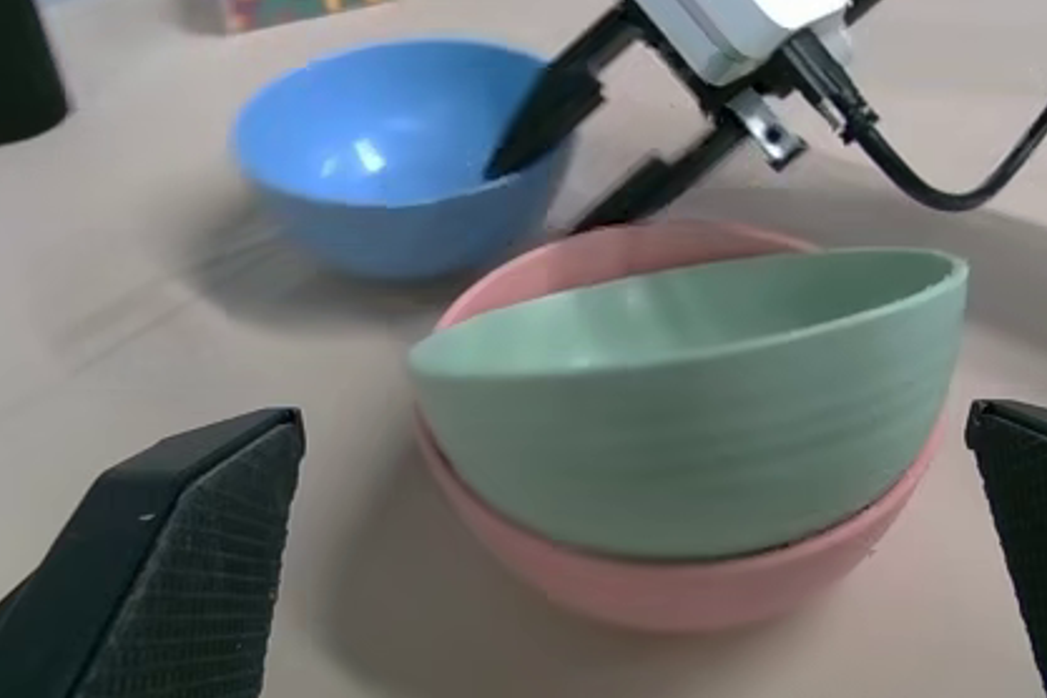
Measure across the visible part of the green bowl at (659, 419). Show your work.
Actual span ≈ 11.0 cm
Edges: (444, 452), (950, 375)
Apparent span = √((950 - 444)² + (452 - 375)²) = 512 px
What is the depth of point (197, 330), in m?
0.389
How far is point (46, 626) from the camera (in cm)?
6.2
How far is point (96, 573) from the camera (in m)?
0.066
